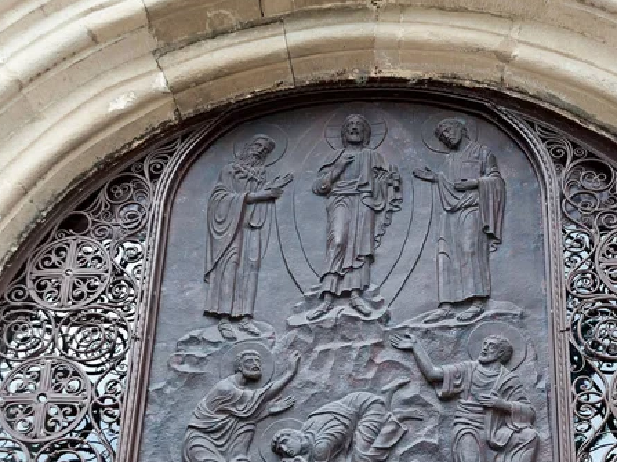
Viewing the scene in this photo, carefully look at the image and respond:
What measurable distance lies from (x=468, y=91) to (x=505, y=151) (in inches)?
15.5

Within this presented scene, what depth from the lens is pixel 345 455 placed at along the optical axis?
17.6ft

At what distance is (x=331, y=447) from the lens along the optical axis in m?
5.34

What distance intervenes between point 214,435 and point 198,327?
594mm

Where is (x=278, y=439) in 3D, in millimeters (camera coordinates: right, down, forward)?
(-138, 945, 5376)

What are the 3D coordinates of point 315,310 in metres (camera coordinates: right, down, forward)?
(0.03, 0.39, 5.78)

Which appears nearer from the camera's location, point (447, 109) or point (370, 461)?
point (370, 461)

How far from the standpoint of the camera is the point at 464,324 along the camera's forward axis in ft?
18.6

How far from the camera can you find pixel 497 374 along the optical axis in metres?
5.48

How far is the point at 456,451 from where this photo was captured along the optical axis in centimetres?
529

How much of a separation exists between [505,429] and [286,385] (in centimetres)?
104

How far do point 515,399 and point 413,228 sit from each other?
3.58 feet

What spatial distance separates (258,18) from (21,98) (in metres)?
1.31

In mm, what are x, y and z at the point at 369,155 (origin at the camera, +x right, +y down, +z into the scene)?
(322, -402, 6283)

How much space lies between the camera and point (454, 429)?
535 cm

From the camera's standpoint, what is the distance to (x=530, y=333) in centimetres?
562

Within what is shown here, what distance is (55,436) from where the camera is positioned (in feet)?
18.1

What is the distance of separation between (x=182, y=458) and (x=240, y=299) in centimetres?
86

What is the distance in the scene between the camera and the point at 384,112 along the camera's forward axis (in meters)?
6.49
